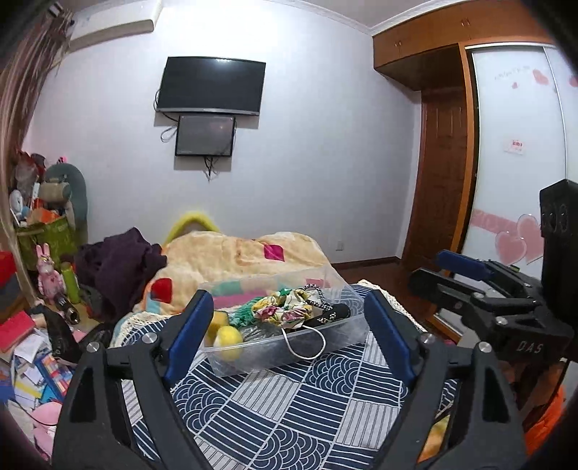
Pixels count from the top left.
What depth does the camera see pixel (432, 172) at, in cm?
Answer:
187.7 cm
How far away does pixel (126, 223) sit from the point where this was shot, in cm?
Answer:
131.0 cm
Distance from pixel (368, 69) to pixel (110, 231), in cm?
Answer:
263.7 cm
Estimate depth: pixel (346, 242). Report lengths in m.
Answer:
2.079 m
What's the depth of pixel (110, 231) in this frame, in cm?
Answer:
126.3 cm
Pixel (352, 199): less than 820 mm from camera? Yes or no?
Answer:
no
